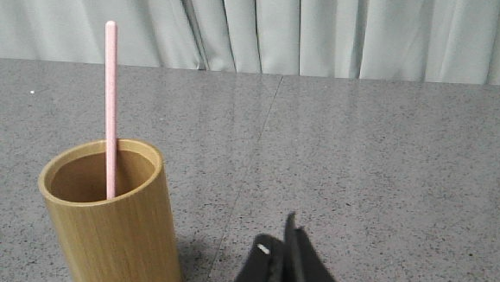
Once the photo is flipped top to bottom, which side of the frame holds the bamboo holder at x=117, y=243, right or left? Return JSON.

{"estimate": "left"}

The bamboo holder at x=117, y=243 sits toward which compass direction, west or east, if this photo was taken with the camera level and looking north? Return JSON.

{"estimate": "west"}

